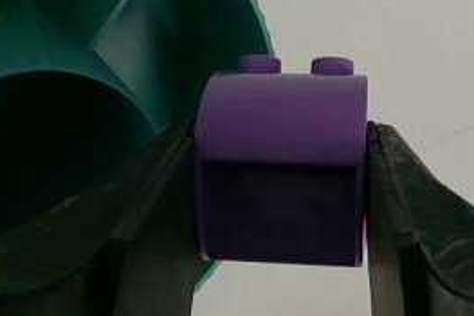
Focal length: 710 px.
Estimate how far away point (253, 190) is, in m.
0.135
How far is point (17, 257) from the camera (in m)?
0.076
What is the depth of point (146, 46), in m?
0.259
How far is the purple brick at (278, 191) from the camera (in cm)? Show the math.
Actual span ≈ 3.6 cm
Edge pixels: (276, 261), (283, 75)
Apparent span = √((283 − 276)² + (261 − 75)²) = 186 px
Distance from the camera = focal length × actual span / apparent span = 710 × 3.6 / 186 = 13.7 cm
